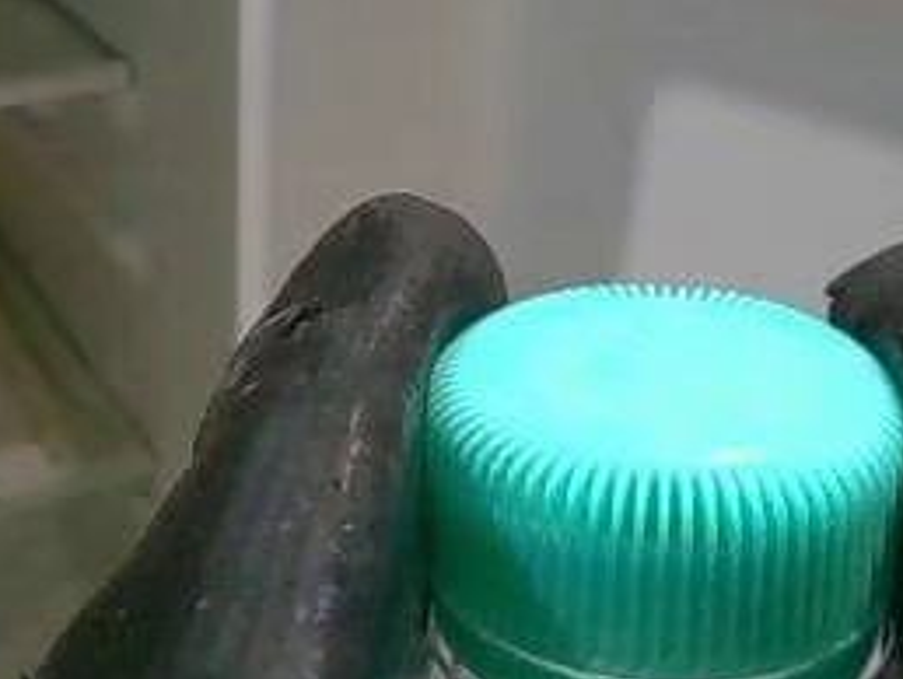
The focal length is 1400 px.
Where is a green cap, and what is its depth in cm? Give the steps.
Location: (663, 467)
Opposite edges: (432, 518), (897, 518)
Size in the image = 897 - 432 = 465 px
Actual size ~ 2.6 cm
Distance = focal length * actual size / size in the image = 1400 * 2.6 / 465 = 7.8 cm
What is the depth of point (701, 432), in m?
0.076
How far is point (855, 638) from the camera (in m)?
0.077
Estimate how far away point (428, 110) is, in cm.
33.9
